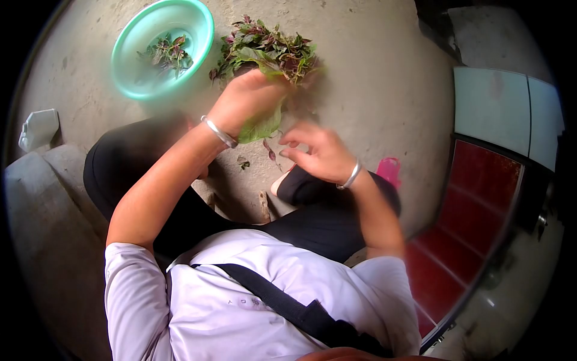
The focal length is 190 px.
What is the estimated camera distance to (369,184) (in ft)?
0.858

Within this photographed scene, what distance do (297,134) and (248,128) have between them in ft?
0.261

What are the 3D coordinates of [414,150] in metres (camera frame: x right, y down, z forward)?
(0.783, -0.172, 0.931)

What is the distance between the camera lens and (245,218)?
725 mm

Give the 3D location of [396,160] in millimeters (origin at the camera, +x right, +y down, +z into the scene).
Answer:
(603, -101, 890)

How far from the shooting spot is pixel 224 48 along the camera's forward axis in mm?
474

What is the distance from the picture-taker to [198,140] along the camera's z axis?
185mm

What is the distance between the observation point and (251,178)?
678mm

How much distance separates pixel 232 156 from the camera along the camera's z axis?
2.053 ft

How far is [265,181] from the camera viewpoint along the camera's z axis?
2.281 ft

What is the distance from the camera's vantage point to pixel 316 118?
664 mm

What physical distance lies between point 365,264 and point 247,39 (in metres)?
0.610

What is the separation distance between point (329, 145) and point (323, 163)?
0.026 m

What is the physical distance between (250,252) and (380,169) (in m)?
0.797

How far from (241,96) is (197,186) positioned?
0.530 m

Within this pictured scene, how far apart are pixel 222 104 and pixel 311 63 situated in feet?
1.565

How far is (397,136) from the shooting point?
2.803ft

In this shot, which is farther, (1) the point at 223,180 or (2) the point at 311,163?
(1) the point at 223,180

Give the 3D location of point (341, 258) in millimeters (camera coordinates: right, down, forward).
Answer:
(140, 205, 431)
